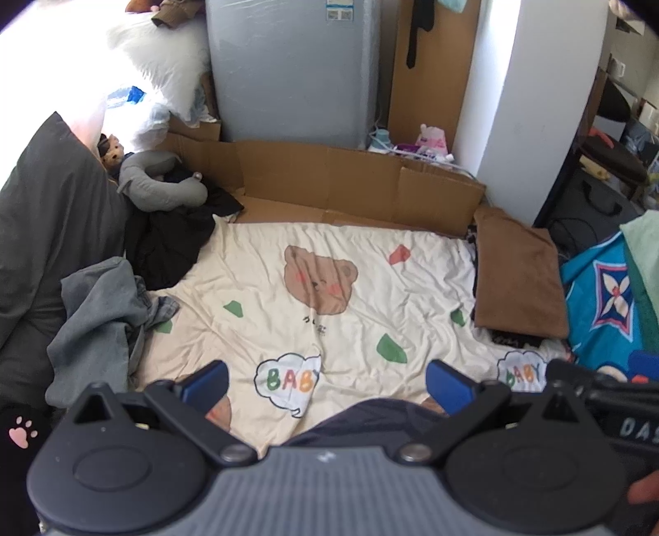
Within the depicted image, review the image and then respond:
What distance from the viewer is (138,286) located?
64.8 centimetres

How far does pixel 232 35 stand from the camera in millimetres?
570

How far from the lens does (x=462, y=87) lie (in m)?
0.813

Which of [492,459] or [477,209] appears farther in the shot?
[477,209]

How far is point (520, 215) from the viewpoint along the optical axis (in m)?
0.793

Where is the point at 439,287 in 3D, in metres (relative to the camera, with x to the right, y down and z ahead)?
(0.294, 0.006, 0.755)

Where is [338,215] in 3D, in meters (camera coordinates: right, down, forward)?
(0.039, -0.214, 0.929)

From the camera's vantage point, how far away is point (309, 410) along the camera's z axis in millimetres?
570

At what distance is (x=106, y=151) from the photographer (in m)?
0.649

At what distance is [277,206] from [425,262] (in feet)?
1.614

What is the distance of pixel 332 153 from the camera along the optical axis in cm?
78.8

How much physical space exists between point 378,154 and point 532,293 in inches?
21.41

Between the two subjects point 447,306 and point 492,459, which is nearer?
point 492,459

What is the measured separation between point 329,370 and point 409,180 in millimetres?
538

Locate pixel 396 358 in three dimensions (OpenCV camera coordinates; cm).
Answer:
(15.3, 16.1, 64.2)

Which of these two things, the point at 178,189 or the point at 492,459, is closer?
the point at 492,459

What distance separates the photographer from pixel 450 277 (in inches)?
30.32

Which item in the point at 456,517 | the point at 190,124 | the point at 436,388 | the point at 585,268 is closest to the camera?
the point at 456,517

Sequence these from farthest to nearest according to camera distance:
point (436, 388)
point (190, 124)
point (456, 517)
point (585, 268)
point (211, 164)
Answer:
point (211, 164) → point (190, 124) → point (585, 268) → point (436, 388) → point (456, 517)

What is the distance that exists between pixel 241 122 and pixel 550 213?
3.701 ft

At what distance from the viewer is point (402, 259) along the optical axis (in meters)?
0.805

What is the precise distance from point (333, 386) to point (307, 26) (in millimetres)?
853

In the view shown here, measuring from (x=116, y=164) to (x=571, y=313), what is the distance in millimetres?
1349
